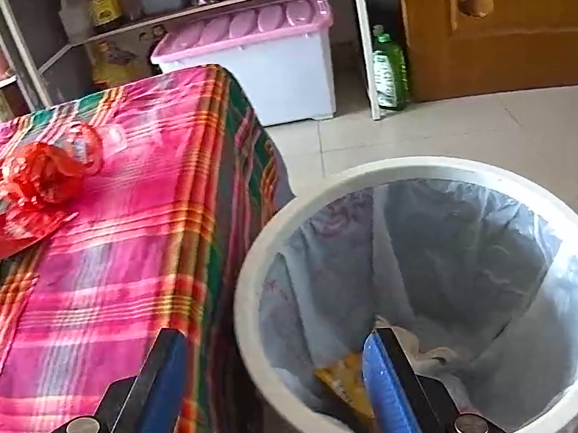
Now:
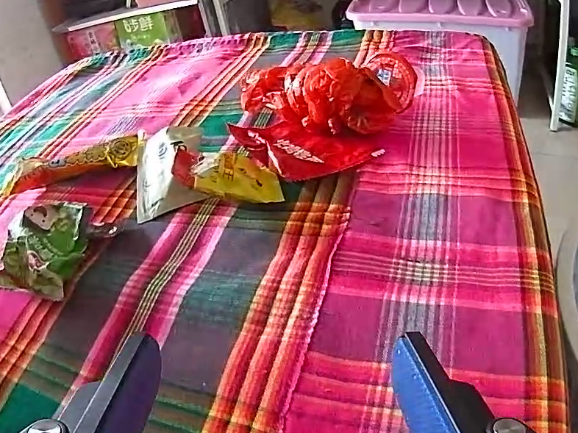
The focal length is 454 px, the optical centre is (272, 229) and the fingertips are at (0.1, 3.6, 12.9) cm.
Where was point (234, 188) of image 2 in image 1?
out of view
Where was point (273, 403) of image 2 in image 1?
out of view
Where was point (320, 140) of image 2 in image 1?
[35, 216]
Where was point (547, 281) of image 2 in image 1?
[180, 303]
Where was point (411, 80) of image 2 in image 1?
[96, 142]
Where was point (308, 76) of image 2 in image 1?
[11, 164]
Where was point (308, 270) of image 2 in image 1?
[2, 333]
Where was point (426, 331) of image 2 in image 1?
[67, 367]
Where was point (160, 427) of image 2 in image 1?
out of view
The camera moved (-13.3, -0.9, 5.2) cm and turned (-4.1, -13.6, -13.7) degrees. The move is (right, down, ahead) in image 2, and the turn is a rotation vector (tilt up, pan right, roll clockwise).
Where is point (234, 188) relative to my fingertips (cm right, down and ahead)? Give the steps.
In image 1: out of view, so can't triangulate
Depth ≈ 26.5 cm
Right of the camera = (x - centre x) · depth / focal length = (234 - 272) · 26.5 / 454 = -2.2 cm
Down from the camera = (y - centre y) · depth / focal length = (188 - 229) · 26.5 / 454 = -2.4 cm
From the fingertips = (right, down, depth) - fingertips = (-2.2, -2.4, 26.5) - (0.1, 3.6, 12.9) = (-2.3, -6.0, 13.6) cm
Would closing now pinch that exact spot? no
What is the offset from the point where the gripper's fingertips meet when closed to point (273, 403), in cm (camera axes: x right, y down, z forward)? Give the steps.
In image 1: out of view, so can't triangulate
Depth ≈ 17.5 cm
Right of the camera ≈ 0.1 cm
Down from the camera ≈ 7.1 cm
From the fingertips = (right, down, depth) - fingertips = (0.1, 7.1, 17.5) - (0.1, 3.6, 12.9) = (0.0, 3.5, 4.6) cm
Would closing now pinch that exact spot? no
